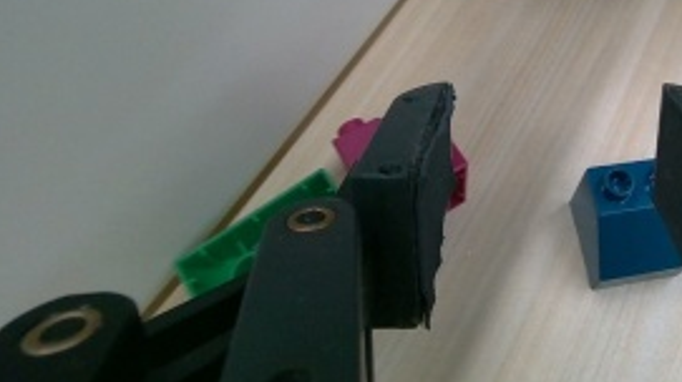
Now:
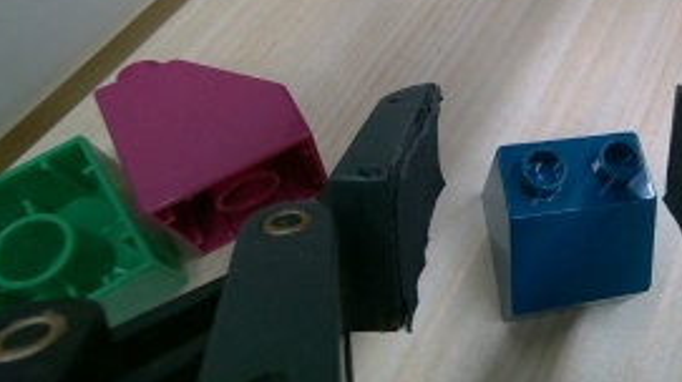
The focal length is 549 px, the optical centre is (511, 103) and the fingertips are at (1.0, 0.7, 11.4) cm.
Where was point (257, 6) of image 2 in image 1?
[400, 72]
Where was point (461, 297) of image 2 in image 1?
[561, 274]
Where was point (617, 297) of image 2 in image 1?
[669, 270]
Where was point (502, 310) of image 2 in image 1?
[590, 282]
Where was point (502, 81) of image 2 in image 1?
[577, 121]
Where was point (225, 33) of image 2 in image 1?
[380, 94]
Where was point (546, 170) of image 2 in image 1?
[620, 182]
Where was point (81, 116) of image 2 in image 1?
[320, 155]
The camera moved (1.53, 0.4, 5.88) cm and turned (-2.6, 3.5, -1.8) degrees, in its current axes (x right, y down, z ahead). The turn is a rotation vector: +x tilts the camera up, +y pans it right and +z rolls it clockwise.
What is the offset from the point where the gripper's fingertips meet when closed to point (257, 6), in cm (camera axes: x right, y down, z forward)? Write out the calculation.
Match in image 1: (400, 72)
Lens distortion: small
Without the rotation = (400, 72) rotated by (2.6, -3.5, 1.8) degrees = (366, 42)
Parallax in x = 366 − 257 = 109 px
Pixels from centre = 366 − 511 = -145 px
Depth = (focal length × move right − pixels from centre × move ahead) ÷ parallax = (549 × 1.53 − (-145) × 5.88) ÷ 109 = (839.97 − (-852.6)) ÷ 109 = 1692.57 ÷ 109 = 15.5 cm
Right of the camera = (x − centre x) × depth ÷ focal length = (257 − 511) × 15.5 ÷ 549 = -7.2 cm
Down from the camera = (y − centre y) × depth ÷ focal length = (6 − 103) × 15.5 ÷ 549 = -2.7 cm
Offset = (right, down, depth) − fingertips = (-7.2, -2.7, 15.5) − (1.0, 0.7, 11.4) = (-8.2, -3.4, 4.1) cm
Between the fingers? no
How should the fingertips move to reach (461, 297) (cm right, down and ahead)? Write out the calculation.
Match in image 1: (561, 274)
Lens distortion: small
Without the rotation = (561, 274) rotated by (2.6, -3.5, 1.8) degrees = (522, 247)
Parallax in x = 522 − 461 = 61 px
Pixels from centre = 522 − 511 = 11 px
Depth = (focal length × move right − pixels from centre × move ahead) ÷ parallax = (549 × 1.53 − 11 × 5.88) ÷ 61 = (839.97 − 64.68) ÷ 61 = 775.29 ÷ 61 = 12.7 cm
Right of the camera = (x − centre x) × depth ÷ focal length = (461 − 511) × 12.7 ÷ 549 = -1.2 cm
Down from the camera = (y − centre y) × depth ÷ focal length = (297 − 103) × 12.7 ÷ 549 = 4.5 cm
Offset = (right, down, depth) − fingertips = (-1.2, 4.5, 12.7) − (1.0, 0.7, 11.4) = (-2.2, 3.8, 1.3) cm
Between the fingers? no
